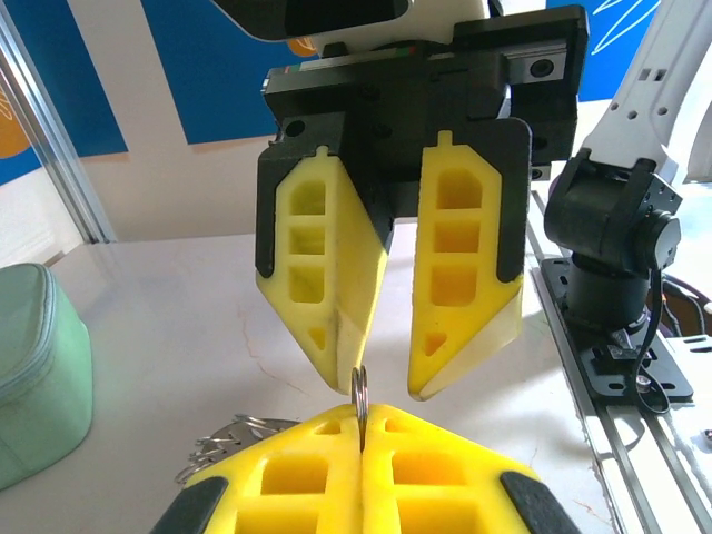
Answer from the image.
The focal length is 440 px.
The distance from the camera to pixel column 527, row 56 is 12cm.
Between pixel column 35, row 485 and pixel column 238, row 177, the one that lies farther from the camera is pixel column 238, row 177.
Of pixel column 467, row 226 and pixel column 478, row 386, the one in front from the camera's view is pixel column 467, row 226.
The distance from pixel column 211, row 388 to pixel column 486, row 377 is 25cm.
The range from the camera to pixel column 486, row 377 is 37cm.
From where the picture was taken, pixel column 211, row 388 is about 40cm away.
